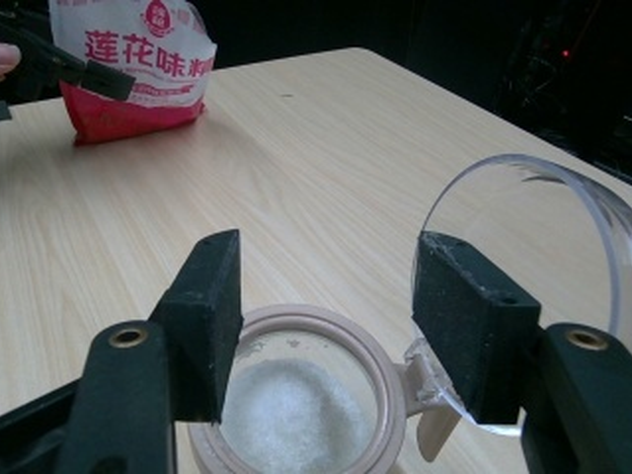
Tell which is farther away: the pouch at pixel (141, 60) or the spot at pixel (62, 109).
That's the spot at pixel (62, 109).

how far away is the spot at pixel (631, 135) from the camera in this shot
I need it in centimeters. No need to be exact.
It's about 188cm away.

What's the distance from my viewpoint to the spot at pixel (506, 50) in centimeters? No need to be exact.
That's 146cm.

